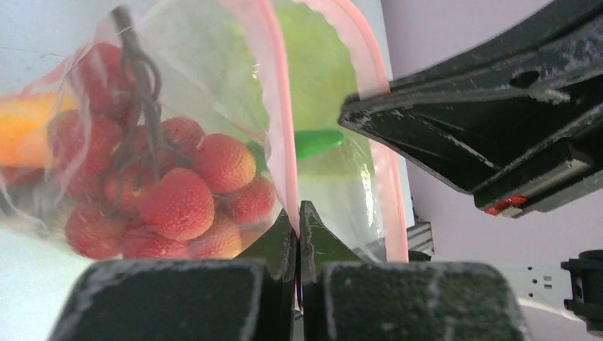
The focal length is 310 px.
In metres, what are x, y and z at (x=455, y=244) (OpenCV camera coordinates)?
(0.403, 0.195, 0.809)

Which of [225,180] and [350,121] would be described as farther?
[350,121]

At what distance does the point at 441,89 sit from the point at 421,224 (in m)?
0.786

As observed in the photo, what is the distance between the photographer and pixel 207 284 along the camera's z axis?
0.033 m

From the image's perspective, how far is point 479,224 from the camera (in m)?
0.762

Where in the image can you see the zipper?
(279,128)

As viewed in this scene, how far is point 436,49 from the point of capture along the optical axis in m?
0.809

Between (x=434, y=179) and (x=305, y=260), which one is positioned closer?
(x=305, y=260)

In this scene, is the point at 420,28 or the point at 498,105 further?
the point at 420,28

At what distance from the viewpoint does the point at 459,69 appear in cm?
12.9

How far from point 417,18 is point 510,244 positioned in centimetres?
63.3

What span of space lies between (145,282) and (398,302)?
0.027m

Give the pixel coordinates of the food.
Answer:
(185, 202)

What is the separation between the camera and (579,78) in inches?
3.95

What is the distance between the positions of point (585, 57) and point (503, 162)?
52mm

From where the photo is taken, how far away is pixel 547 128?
0.121 metres

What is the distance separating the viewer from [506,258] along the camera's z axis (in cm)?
72.4

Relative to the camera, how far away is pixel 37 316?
28.4 cm

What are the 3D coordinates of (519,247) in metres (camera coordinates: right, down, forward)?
(0.501, 0.178, 0.704)
